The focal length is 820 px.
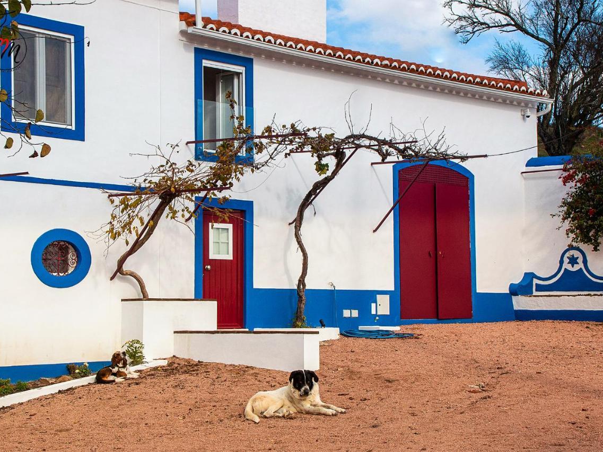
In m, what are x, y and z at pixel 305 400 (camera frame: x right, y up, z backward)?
(0.04, -1.68, -7.92)

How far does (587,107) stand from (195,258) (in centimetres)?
1711

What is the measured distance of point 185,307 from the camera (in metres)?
11.4

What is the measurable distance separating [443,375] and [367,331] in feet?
11.0

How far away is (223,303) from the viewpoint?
12.6m

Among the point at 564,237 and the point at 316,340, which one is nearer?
the point at 316,340

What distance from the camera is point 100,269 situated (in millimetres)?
11208

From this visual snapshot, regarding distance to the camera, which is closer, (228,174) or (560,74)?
(228,174)

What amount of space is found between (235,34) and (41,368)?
562 cm

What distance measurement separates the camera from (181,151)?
478 inches

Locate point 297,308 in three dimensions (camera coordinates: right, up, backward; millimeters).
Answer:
(-67, -1309, -13103)

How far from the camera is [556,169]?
1583 centimetres

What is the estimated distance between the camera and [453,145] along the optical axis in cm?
1532

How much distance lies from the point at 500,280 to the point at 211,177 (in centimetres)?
698

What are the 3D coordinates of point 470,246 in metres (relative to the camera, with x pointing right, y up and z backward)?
(3.19, -0.38, -15.49)

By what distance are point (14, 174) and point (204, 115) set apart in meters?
3.21

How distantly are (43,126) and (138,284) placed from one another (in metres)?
2.49

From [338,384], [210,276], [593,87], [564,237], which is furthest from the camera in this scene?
[593,87]

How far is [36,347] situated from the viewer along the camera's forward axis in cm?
1056

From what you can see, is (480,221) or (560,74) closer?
(480,221)

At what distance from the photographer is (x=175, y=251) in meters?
12.0

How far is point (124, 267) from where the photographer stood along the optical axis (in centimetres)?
1142

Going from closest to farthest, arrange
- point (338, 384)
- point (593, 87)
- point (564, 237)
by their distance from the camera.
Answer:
point (338, 384) < point (564, 237) < point (593, 87)
